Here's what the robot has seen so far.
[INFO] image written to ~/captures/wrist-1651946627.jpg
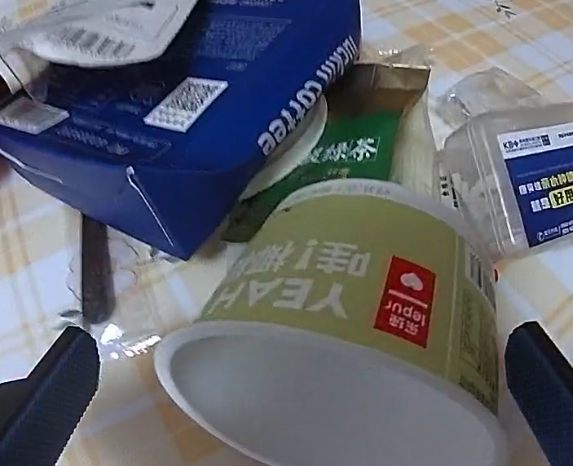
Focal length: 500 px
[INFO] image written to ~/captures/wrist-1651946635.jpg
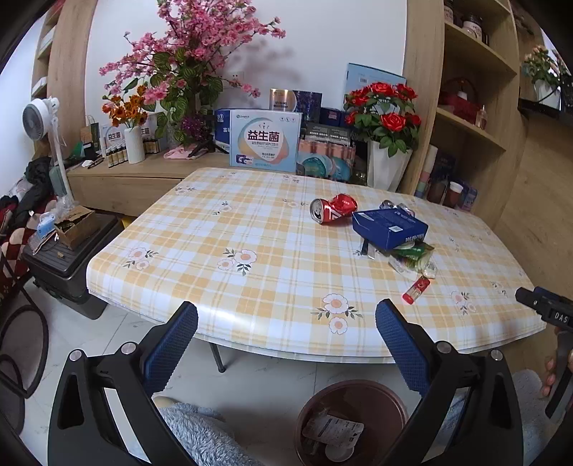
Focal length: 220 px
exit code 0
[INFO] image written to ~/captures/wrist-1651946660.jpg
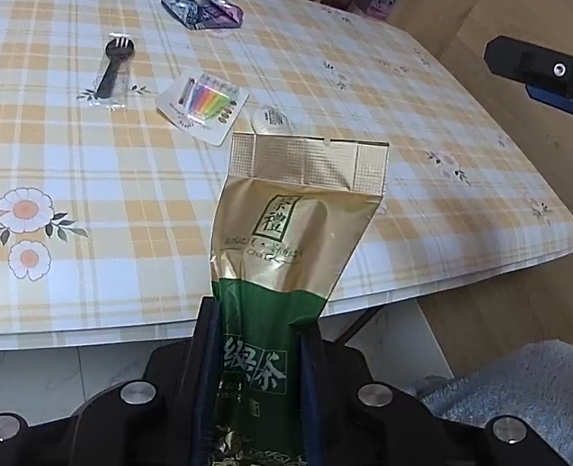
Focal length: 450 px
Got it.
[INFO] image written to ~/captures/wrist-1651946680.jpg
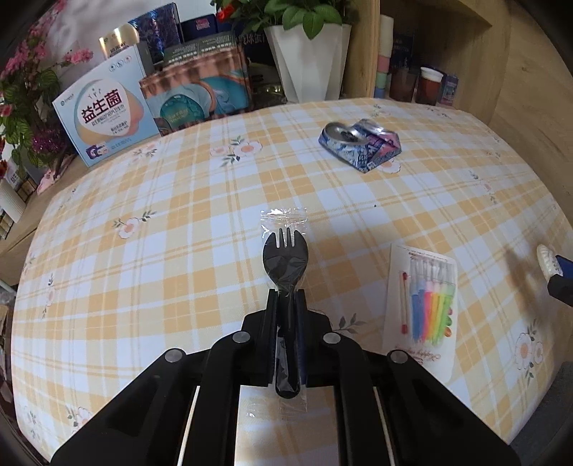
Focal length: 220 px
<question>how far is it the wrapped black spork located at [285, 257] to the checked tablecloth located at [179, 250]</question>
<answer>It comes to 106 mm.</answer>
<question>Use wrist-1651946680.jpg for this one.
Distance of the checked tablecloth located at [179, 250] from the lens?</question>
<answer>It's about 184 mm away.</answer>
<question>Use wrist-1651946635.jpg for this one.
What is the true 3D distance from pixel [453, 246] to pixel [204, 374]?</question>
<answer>My estimate is 864 mm.</answer>
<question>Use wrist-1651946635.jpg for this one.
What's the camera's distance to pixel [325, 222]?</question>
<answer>501 mm from the camera.</answer>
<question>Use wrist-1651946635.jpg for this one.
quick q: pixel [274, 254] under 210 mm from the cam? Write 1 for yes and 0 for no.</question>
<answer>0</answer>
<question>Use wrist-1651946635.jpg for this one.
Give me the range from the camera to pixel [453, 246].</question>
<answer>474 mm.</answer>
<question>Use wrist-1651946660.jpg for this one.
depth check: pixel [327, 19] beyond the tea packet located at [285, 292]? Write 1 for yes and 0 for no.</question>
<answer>1</answer>
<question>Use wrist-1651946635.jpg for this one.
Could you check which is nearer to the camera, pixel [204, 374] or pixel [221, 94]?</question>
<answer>Pixel [204, 374] is nearer the lens.</answer>
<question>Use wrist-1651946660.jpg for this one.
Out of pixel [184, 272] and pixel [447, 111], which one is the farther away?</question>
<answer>Pixel [447, 111] is further.</answer>
